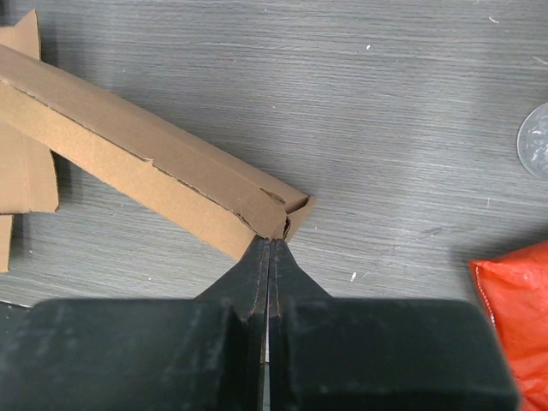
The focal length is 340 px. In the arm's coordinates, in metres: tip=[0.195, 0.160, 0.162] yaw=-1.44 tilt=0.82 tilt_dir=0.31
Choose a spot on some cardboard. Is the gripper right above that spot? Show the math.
Cardboard: at (185, 179)
Where the gripper would land: (303, 215)
Gap right in the picture ≈ -0.042 m
Gap up in the picture ≈ 0.030 m
Picture right, in the arm's axes = (cos(yaw), sin(yaw)) = (cos(-1.44), sin(-1.44)) = (0.130, -0.991)
Picture up, in the arm's axes = (-sin(yaw), cos(yaw)) = (0.991, 0.130)
Move = gap right × picture right + gap up × picture up = -0.042 × (0.130, -0.991) + 0.030 × (0.991, 0.130) = (0.024, 0.046) m
Target = tip + move = (0.195, 0.160) + (0.024, 0.046) = (0.219, 0.206) m
Length of the move = √(0.024² + 0.046²) = 0.052 m
Lined up (within 0.02 m)? 0.052 ≥ 0.02, so no
